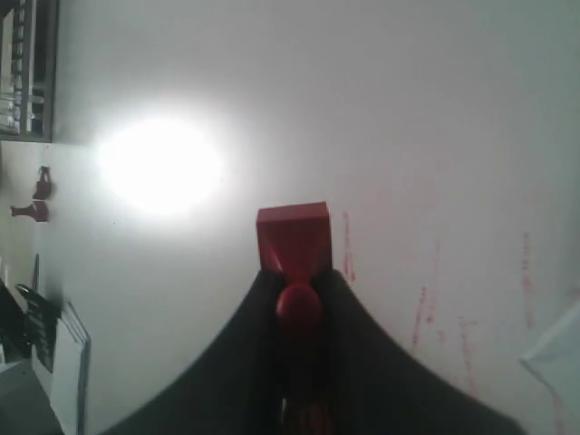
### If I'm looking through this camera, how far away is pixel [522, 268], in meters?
0.167 m

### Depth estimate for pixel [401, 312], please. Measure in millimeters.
206 mm

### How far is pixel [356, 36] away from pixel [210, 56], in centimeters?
13.9 cm

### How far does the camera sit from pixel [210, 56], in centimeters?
33.2 cm

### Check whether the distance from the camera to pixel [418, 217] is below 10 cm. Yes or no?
no

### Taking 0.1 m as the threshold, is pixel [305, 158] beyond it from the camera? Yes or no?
yes

